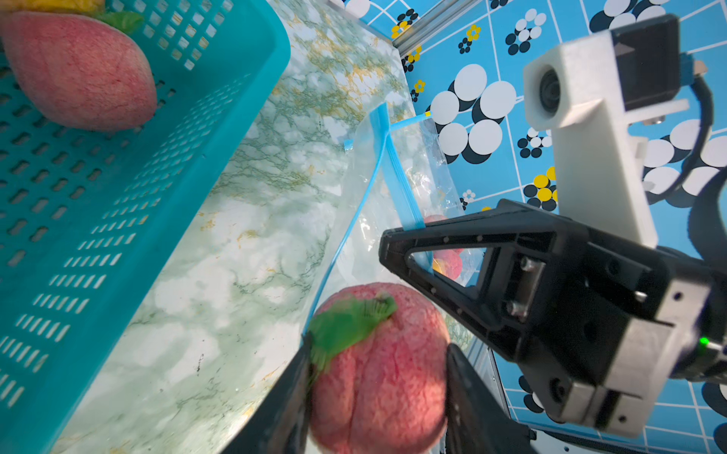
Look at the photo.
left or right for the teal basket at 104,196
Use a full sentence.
With the gripper as reference, the teal basket at 104,196 sits to the left.
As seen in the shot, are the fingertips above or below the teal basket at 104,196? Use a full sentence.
In the shot, the fingertips are below the teal basket at 104,196.
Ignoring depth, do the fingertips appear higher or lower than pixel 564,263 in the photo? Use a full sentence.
The fingertips are lower in the photo.
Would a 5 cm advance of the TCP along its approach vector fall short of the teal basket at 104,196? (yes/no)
Yes.
